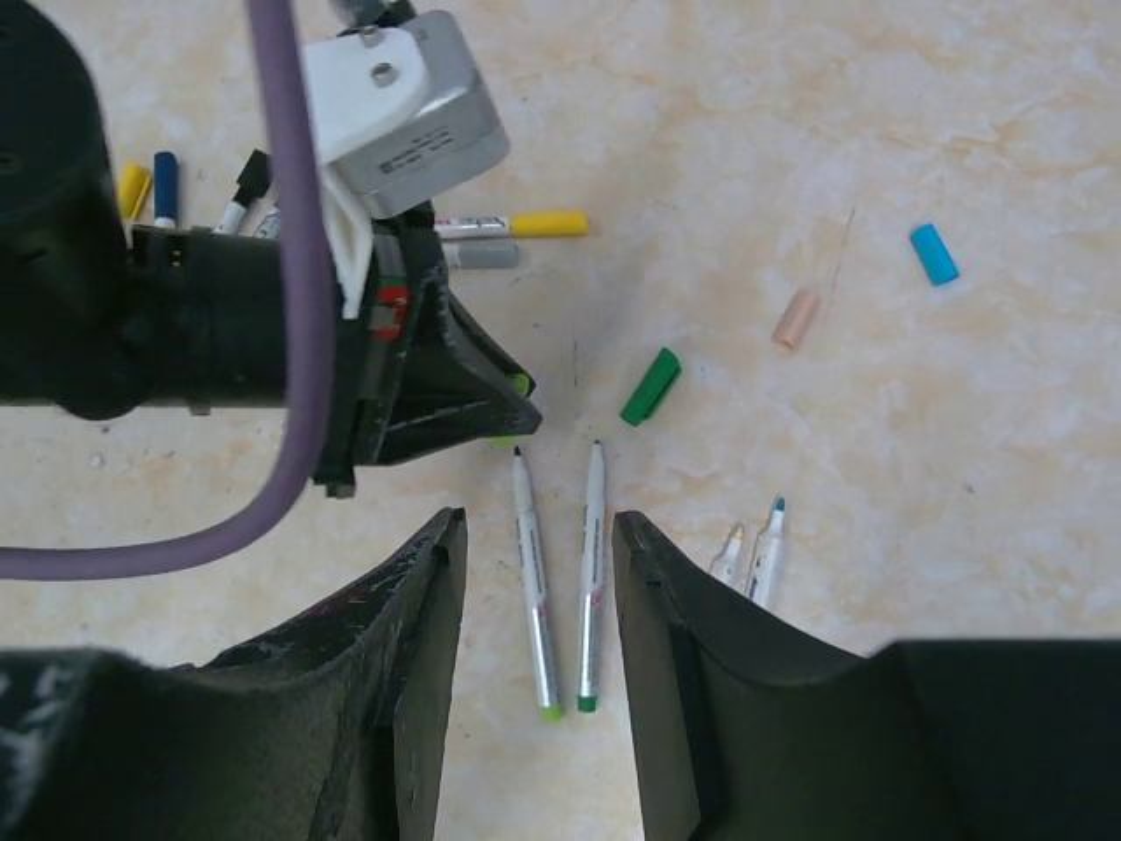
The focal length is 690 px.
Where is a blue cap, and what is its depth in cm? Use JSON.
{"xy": [934, 254], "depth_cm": 34.3}
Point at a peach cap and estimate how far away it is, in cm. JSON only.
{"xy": [796, 318], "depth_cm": 34.7}
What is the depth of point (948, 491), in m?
0.33
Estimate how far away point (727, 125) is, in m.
0.38
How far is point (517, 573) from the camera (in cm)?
34.8
